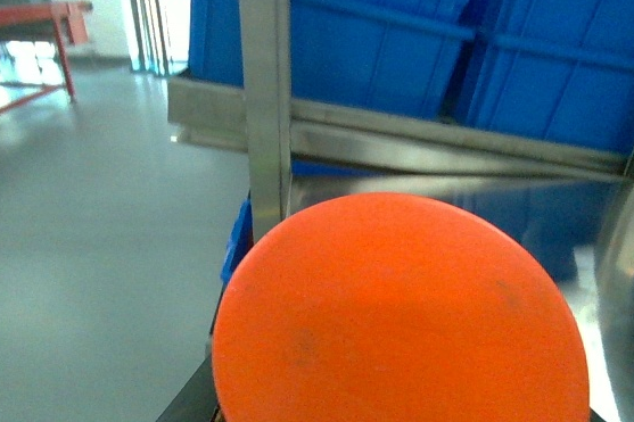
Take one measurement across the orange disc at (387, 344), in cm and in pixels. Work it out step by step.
Real span ≈ 5.3 cm
Opposite edges: (212, 344), (582, 344)
Span in the image = 582 − 212 = 370 px
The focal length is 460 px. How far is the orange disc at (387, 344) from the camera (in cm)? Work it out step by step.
Depth = focal length × real span / span in the image = 460 × 5.3 / 370 = 6.6 cm
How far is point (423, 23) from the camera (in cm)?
72.8
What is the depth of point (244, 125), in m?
0.724
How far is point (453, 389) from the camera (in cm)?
6.1
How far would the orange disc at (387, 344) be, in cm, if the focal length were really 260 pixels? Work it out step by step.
Depth = focal length × real span / span in the image = 260 × 5.3 / 370 = 3.7 cm
